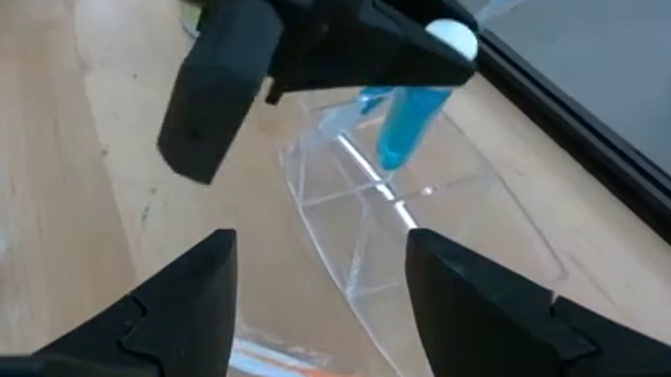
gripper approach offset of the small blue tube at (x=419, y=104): 13.5 cm.
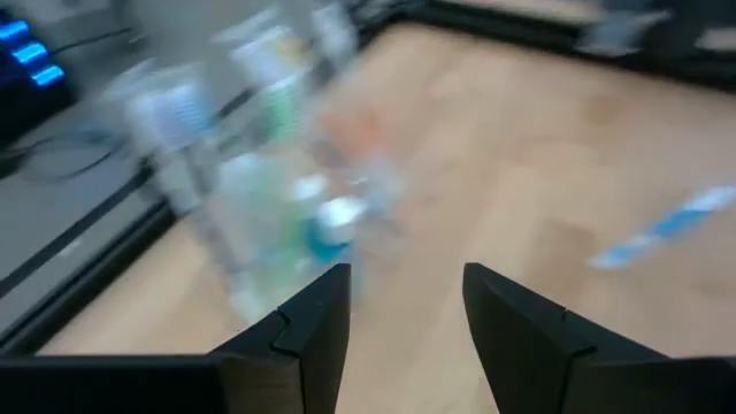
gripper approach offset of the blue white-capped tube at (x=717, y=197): 22.4 cm.
